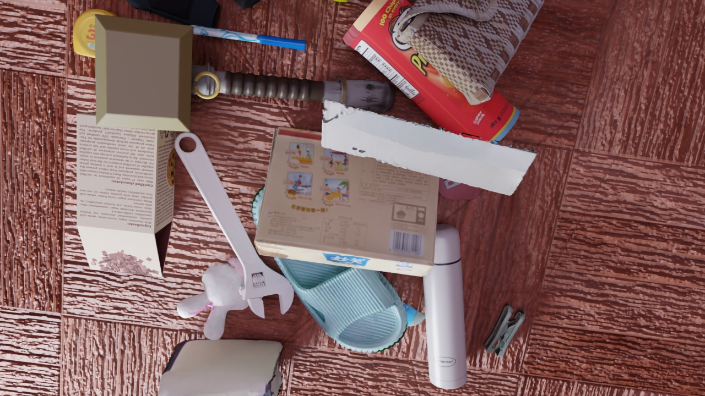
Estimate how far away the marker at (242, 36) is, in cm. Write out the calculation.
Edges: (192, 30), (306, 46)
Real size parallel to the image plane: about 14.0 cm
Size in the image = sqrt((306 - 192)^2 + (46 - 30)^2) = 115 px
Focal length: about 510 px
Distance from the camera = focal length * real size / size in the image = 510 * 14.0 / 115 = 62.1 cm
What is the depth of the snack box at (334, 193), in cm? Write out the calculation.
Edges: (262, 190), (436, 215)
Real size parallel to the image plane: about 21.4 cm
Size in the image = sqrt((436 - 262)^2 + (215 - 190)^2) = 176 px
Distance from the camera = focal length * real size / size in the image = 510 * 21.4 / 176 = 62.0 cm
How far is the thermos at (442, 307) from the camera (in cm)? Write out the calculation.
Edges: (440, 224), (448, 389)
Real size parallel to the image plane: about 22.5 cm
Size in the image = sqrt((448 - 440)^2 + (389 - 224)^2) = 165 px
Distance from the camera = focal length * real size / size in the image = 510 * 22.5 / 165 = 69.5 cm
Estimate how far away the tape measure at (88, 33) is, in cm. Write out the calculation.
Edges: (100, 9), (78, 54)
Real size parallel to the image plane: about 6.2 cm
Size in the image = sqrt((100 - 78)^2 + (54 - 9)^2) = 50 px
Distance from the camera = focal length * real size / size in the image = 510 * 6.2 / 50 = 63.2 cm
